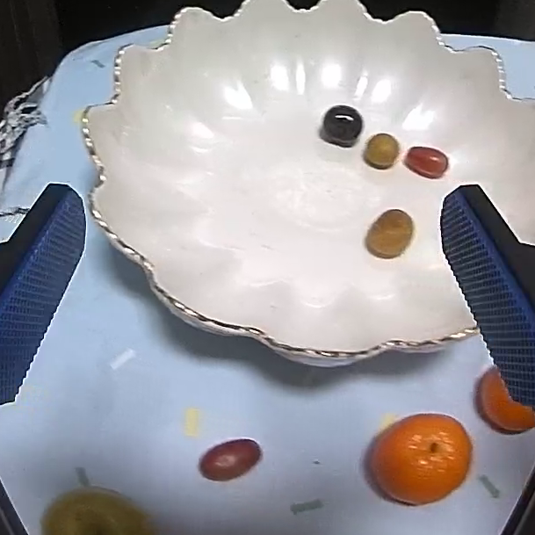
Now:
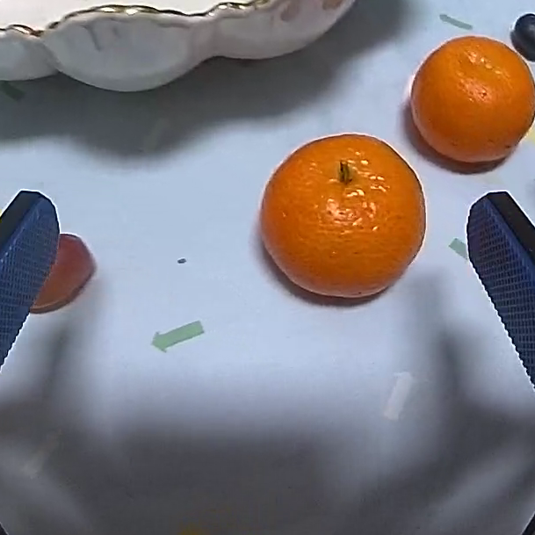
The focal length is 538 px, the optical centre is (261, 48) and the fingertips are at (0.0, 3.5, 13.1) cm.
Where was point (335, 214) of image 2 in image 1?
[421, 466]
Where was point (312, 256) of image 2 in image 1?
[401, 483]
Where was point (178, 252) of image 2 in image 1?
[315, 457]
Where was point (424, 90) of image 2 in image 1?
[494, 386]
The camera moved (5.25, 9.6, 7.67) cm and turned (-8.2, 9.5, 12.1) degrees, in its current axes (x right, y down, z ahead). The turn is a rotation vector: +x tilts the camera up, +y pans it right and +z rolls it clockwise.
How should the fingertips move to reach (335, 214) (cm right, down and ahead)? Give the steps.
In image 1: (421, 466)
Lens distortion: too large to triangulate
Estimated depth ~ 12.7 cm
Right of the camera ~ 1.8 cm
Down from the camera ~ 4.1 cm
From the fingertips = (right, down, depth) - fingertips = (1.8, 4.1, 12.7) - (0.0, 3.5, 13.1) = (1.8, 0.6, -0.4) cm
Would closing now pinch that exact spot? yes
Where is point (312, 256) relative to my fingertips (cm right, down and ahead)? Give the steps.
In image 1: (401, 483)
Lens distortion: too large to triangulate
Estimated depth ~ 12.6 cm
Right of the camera ~ 1.3 cm
Down from the camera ~ 5.1 cm
From the fingertips = (right, down, depth) - fingertips = (1.3, 5.1, 12.6) - (0.0, 3.5, 13.1) = (1.3, 1.6, -0.5) cm
Would closing now pinch that exact spot? maybe
